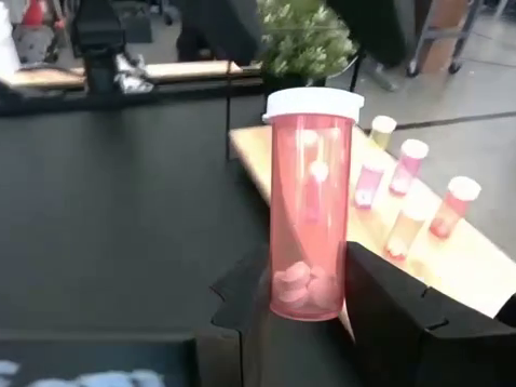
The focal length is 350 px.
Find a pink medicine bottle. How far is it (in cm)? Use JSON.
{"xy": [313, 114], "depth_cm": 9.6}
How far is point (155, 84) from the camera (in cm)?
66.0
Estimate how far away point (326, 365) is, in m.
0.294
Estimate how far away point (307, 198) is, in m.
0.098
